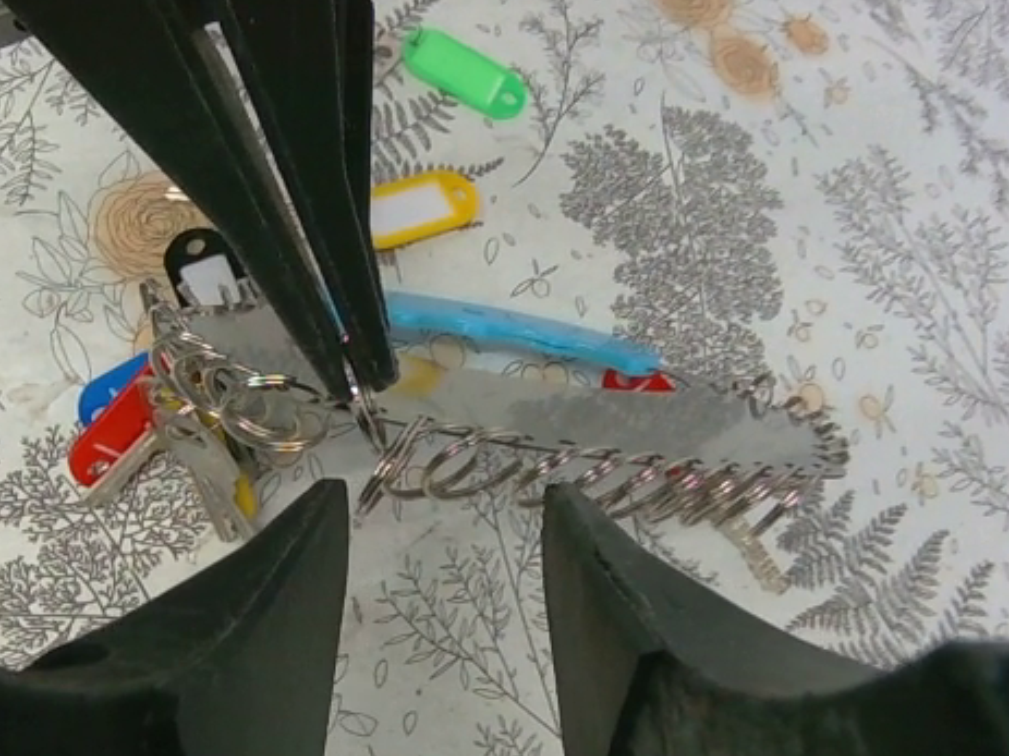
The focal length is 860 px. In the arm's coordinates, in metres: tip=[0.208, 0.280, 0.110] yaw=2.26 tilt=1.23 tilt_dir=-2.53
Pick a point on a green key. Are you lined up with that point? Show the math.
Green key: pixel (443, 62)
Going straight down, the gripper lands at: (367, 584)
Error right in the image: about 0.020 m
Error up in the image: about 0.183 m
Image right, in the arm's axes = (cos(yaw), sin(yaw)) = (cos(2.26), sin(2.26)) = (-0.636, 0.772)
Image up, in the arm's axes = (-sin(yaw), cos(yaw)) = (-0.772, -0.636)
Move = error right * image right + error up * image up = 0.020 * (-0.636, 0.772) + 0.183 * (-0.772, -0.636) = (-0.154, -0.101) m
Goal = tip + move = (0.208, 0.280) + (-0.154, -0.101) = (0.054, 0.179) m
Length of the move = sqrt((-0.154)^2 + (-0.101)^2) = 0.184 m
Lined up (within 0.02 m)? 0.184 >= 0.02, so no
